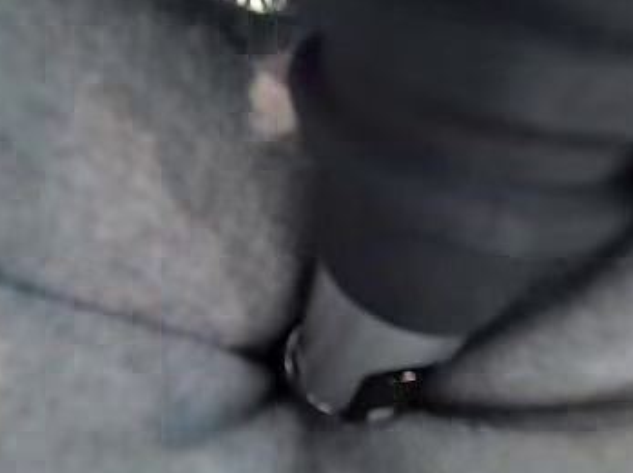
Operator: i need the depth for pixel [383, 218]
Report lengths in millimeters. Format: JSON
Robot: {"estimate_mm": 63}
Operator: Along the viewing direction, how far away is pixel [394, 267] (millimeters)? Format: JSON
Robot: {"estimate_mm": 68}
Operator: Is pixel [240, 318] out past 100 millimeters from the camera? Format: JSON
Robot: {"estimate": false}
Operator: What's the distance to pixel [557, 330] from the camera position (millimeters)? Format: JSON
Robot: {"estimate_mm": 71}
